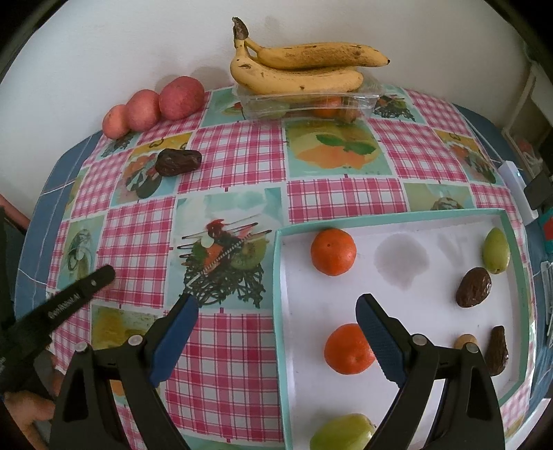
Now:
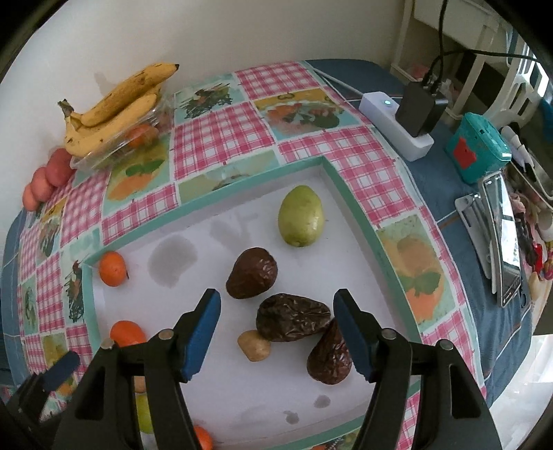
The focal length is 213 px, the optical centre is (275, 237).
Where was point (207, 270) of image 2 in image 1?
[437, 277]
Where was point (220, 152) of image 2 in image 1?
[433, 169]
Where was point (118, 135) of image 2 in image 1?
[325, 94]
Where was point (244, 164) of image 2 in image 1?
[454, 190]
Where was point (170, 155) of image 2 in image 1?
[381, 147]
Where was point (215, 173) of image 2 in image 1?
[435, 189]
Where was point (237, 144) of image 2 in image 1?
[444, 168]
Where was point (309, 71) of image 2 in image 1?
[462, 118]
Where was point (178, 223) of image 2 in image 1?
[413, 224]
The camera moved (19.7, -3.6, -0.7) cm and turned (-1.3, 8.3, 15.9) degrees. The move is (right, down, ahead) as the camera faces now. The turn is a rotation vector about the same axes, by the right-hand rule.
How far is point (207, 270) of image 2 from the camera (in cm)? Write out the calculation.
Match in image 1: (437, 277)
Lens distortion: too large to triangulate
Estimated depth ≈ 18.6 cm
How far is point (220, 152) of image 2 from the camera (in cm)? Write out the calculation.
Match in image 1: (433, 169)
Lens distortion: too large to triangulate
Estimated depth ≈ 22.8 cm
